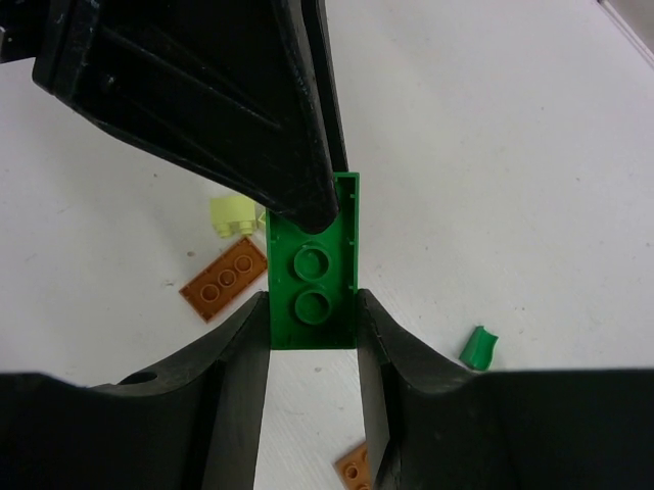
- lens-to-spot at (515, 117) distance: 37.7 cm
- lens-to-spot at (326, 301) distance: 14.4 cm
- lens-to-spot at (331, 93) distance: 13.3 cm
